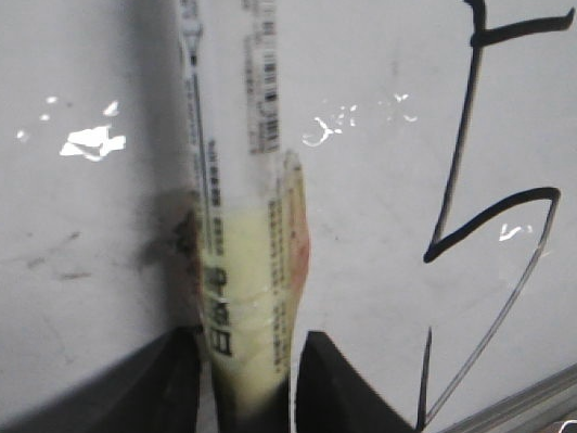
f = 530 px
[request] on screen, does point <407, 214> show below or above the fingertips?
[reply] above
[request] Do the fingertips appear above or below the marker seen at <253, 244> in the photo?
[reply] below
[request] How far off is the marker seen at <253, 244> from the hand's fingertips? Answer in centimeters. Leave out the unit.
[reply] 3.6
